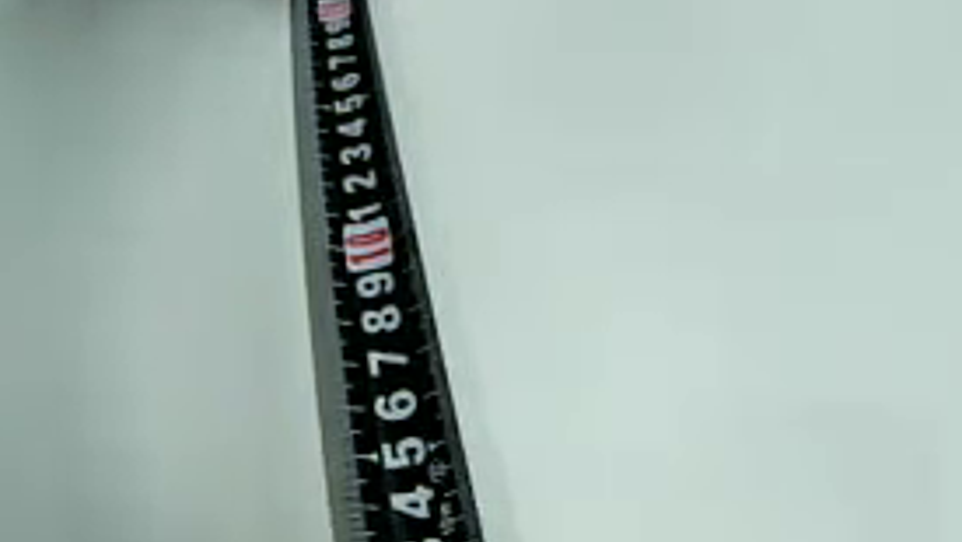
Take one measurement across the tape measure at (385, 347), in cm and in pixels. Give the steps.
Physical size ≈ 2.6 cm
Edges: (315, 363), (435, 336)
Size in the image = √((435 - 315)² + (363 - 336)²) = 123 px
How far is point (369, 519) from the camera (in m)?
0.129
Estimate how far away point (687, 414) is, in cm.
14.7
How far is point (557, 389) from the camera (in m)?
0.151
